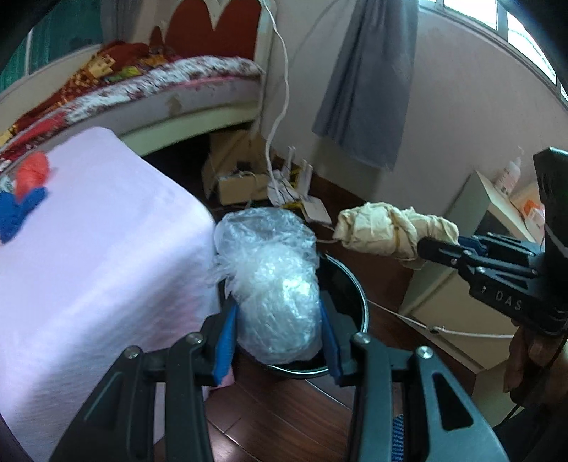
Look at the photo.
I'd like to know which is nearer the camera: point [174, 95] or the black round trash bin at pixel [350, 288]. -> The black round trash bin at pixel [350, 288]
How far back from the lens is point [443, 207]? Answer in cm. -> Roughly 64.0 cm
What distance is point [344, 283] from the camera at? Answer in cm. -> Roughly 40.2 cm
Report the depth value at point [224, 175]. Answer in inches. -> Roughly 37.3 in
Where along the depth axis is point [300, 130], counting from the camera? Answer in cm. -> Roughly 87.6 cm
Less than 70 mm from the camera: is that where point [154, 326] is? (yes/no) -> No
